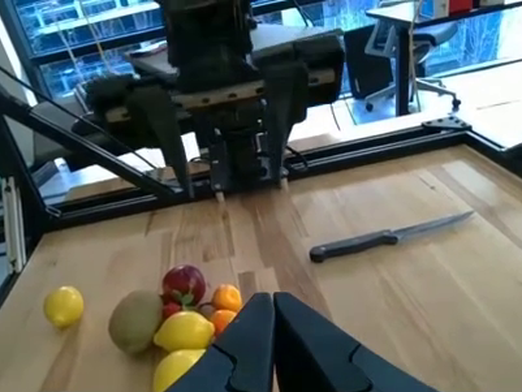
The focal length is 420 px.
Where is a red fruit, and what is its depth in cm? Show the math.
Pixel: (184, 281)
Edges: (166, 275), (203, 293)
Size in the image = sqrt((203 - 166)^2 + (293 - 275)^2) = 41 px
Real size ≈ 4.6 cm
Depth = focal length * real size / size in the image = 420 * 4.6 / 41 = 47.1 cm
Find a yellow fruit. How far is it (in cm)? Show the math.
Pixel: (186, 330)
Edges: (158, 331), (214, 331)
Size in the image = 214 - 158 = 56 px
Real size ≈ 5.5 cm
Depth = focal length * real size / size in the image = 420 * 5.5 / 56 = 41.2 cm
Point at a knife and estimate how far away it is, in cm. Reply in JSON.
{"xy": [354, 245], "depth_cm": 50.2}
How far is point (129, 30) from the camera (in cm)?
321.2
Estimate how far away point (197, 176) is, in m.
0.740
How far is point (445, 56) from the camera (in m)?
3.302
